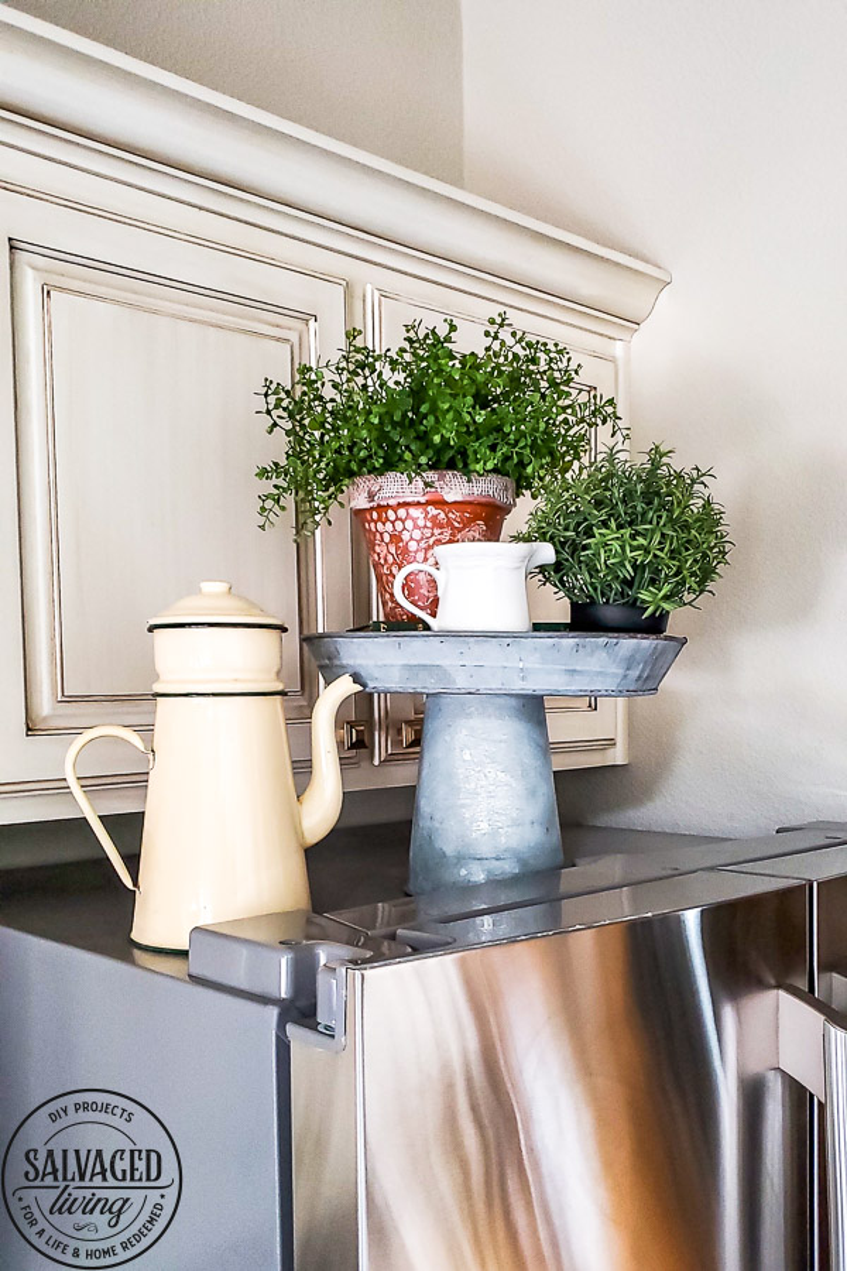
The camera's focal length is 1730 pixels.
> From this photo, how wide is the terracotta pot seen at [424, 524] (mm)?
roughly 140 mm
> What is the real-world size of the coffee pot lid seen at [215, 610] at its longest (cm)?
roughly 10.2 cm
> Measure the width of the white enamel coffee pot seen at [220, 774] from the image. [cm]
roughly 21.1 cm
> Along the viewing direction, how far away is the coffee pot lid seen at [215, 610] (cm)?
roughly 133.7 cm
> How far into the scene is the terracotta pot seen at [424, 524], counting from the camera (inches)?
roughly 60.0 in
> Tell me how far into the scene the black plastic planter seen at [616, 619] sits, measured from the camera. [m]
roughly 1.460 m
